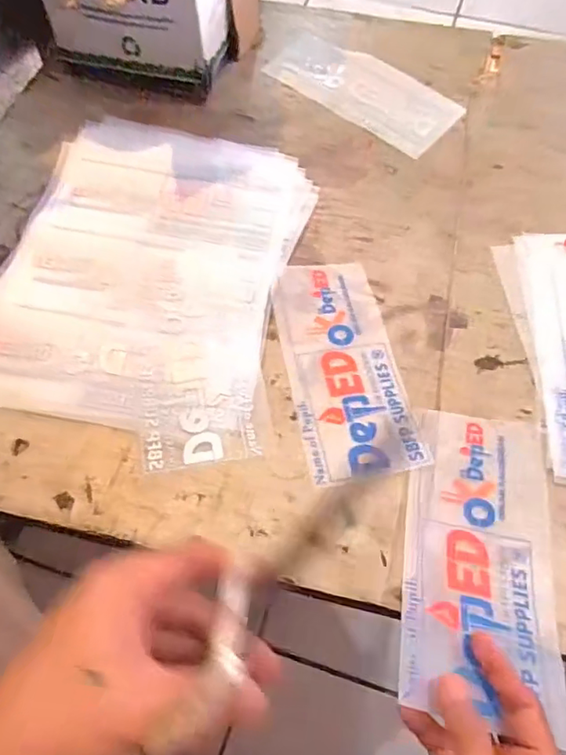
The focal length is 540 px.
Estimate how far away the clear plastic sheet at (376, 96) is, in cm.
69.5
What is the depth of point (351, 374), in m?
0.503
